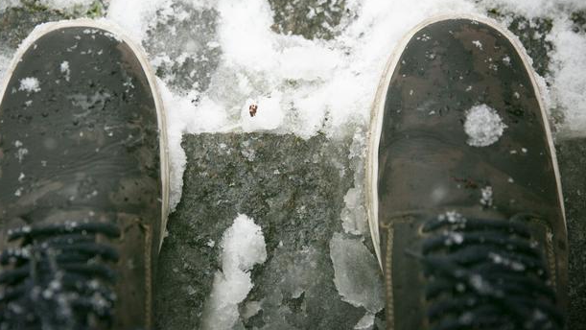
Operator: Give me the range from the camera to the ice chunk near <358, 279>. No need to be exact.
Robot: approximately 42 centimeters
Operator: Give me the range from the camera to the melting snow near <483, 126>. No need to be exact.
Robot: approximately 39 centimeters
Operator: Give me the range from the camera to the white rubber sole near <381, 115>. No need to be exact.
Robot: approximately 41 centimeters
Operator: Give me the range from the camera to the spot at <86, 221>. No need to be exact.
Robot: approximately 38 centimeters
Operator: Give me the range from the camera to the spot at <64, 181>. No need to be exact.
Robot: approximately 39 centimeters
Operator: Give me the range from the camera to the spot at <189, 23>. No need to be exact.
Robot: approximately 43 centimeters
Operator: Depth estimate for the spot at <461, 267>, please. No need to be exact.
Robot: approximately 36 centimeters
Operator: Distance of the white rubber sole near <381, 115> relative to the spot at <86, 221>? No need to be exact.
Robot: approximately 17 centimeters
